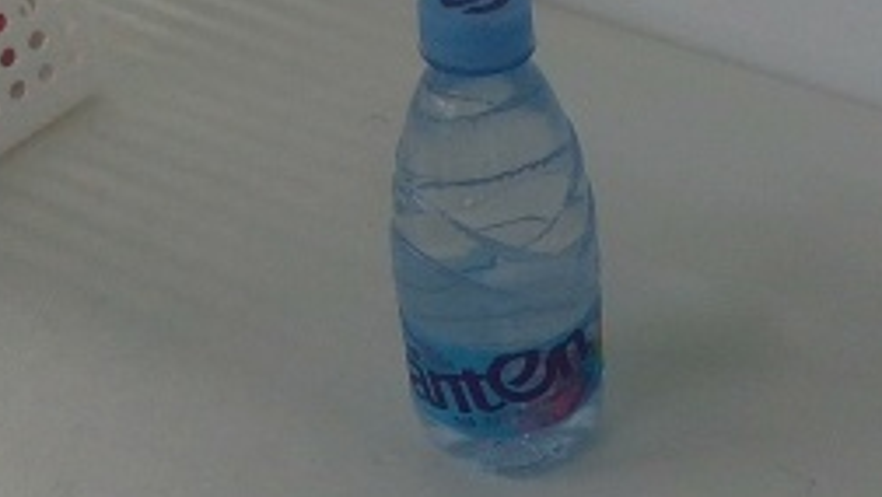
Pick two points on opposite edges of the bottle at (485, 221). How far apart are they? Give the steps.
Physical size ≈ 5.9 cm
Opposite edges: (394, 227), (594, 216)
Size in pixels = √((594 − 394)² + (227 − 216)²) = 200 px
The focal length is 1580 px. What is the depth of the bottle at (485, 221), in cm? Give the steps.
Distance from the camera = focal length × physical size ÷ size in pixels = 1580 × 5.9 ÷ 200 = 46.6 cm
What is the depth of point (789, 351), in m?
0.58
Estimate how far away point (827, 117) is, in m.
0.69
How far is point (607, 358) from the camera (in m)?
0.58
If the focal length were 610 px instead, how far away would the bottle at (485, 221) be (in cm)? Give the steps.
Distance from the camera = focal length × physical size ÷ size in pixels = 610 × 5.9 ÷ 200 = 18.0 cm
